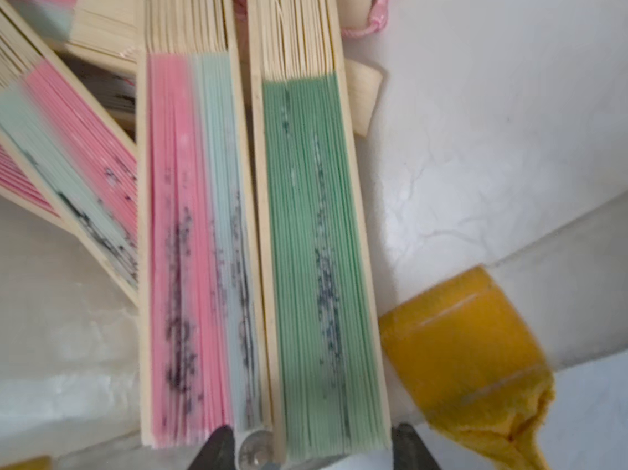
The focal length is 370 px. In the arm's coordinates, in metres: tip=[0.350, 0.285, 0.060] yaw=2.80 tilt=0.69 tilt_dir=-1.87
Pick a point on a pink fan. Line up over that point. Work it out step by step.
Pink fan: pixel (193, 246)
Going straight down, the gripper lands at: (318, 439)
Error right in the image ~ -0.035 m
Error up in the image ~ 0.048 m
Image right, in the arm's axes = (cos(yaw), sin(yaw)) = (cos(2.80), sin(2.80)) = (-0.942, 0.335)
Image up, in the arm's axes = (-sin(yaw), cos(yaw)) = (-0.335, -0.942)
Move = error right * image right + error up * image up = -0.035 * (-0.942, 0.335) + 0.048 * (-0.335, -0.942) = (0.017, -0.057) m
Goal = tip + move = (0.350, 0.285) + (0.017, -0.057) = (0.367, 0.228) m
Distance to move = sqrt(0.017**2 + (-0.057)**2) = 0.059 m
Lined up already (within 0.02 m)? 0.059 >= 0.02, so no
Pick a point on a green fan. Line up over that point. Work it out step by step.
Green fan: pixel (323, 270)
Going straight down, the gripper lands at: (318, 439)
Error right in the image ~ 0.002 m
Error up in the image ~ 0.043 m
Image right, in the arm's axes = (cos(yaw), sin(yaw)) = (cos(2.80), sin(2.80)) = (-0.942, 0.335)
Image up, in the arm's axes = (-sin(yaw), cos(yaw)) = (-0.335, -0.942)
Move = error right * image right + error up * image up = 0.002 * (-0.942, 0.335) + 0.043 * (-0.335, -0.942) = (-0.016, -0.040) m
Goal = tip + move = (0.350, 0.285) + (-0.016, -0.040) = (0.334, 0.245) m
Distance to move = sqrt((-0.016)**2 + (-0.040)**2) = 0.043 m
Lined up already (within 0.02 m)? 0.043 >= 0.02, so no
